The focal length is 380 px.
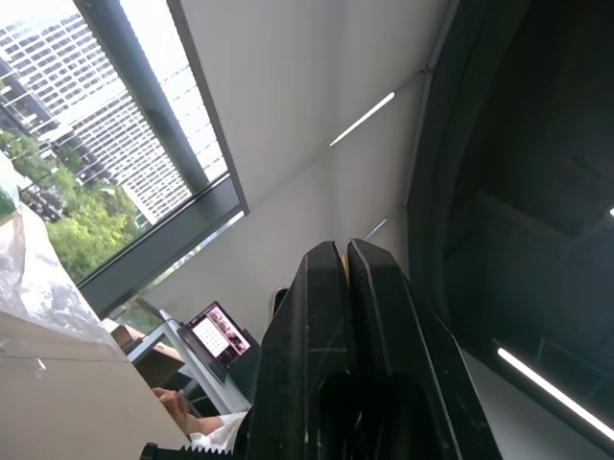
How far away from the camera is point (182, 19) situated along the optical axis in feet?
3.054

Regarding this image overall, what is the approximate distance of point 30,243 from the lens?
0.475 meters

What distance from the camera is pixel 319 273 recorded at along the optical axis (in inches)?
3.04

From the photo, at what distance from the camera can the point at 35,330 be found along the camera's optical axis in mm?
363

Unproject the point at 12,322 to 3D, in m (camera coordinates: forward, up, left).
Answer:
(0.339, -0.084, 0.278)

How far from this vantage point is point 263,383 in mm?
61

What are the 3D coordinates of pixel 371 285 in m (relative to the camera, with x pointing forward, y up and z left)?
(0.072, -0.010, -0.012)

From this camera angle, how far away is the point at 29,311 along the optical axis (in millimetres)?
373

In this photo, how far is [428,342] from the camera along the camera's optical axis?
64mm

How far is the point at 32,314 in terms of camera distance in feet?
1.230

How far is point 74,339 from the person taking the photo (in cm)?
42.9

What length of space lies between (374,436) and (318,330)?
1.9 cm

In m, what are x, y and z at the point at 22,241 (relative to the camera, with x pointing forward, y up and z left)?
(0.456, -0.011, 0.362)
